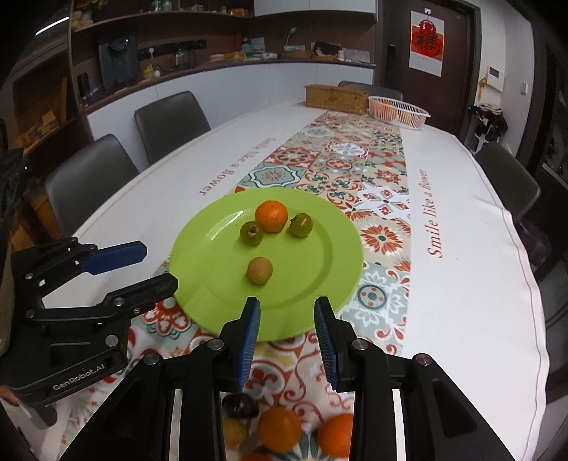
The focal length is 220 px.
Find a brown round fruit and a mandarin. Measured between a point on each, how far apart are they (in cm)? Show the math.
Brown round fruit: at (259, 271), depth ≈ 20.9 cm
Mandarin: at (271, 213), depth ≈ 25.4 cm
Offset in the image plane ≈ 6.2 cm
Depth offset = 25.4 - 20.9 = 4.5 cm
Straight-line distance = √(offset in the image plane² + depth offset²) = √(6.2² + 4.5²) = 7.7 cm
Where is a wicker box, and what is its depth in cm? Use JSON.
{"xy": [322, 96], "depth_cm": 74.5}
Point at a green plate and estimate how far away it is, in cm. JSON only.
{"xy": [209, 258], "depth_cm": 24.7}
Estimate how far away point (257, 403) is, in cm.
14.6
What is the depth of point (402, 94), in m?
0.841
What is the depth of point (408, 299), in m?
0.208
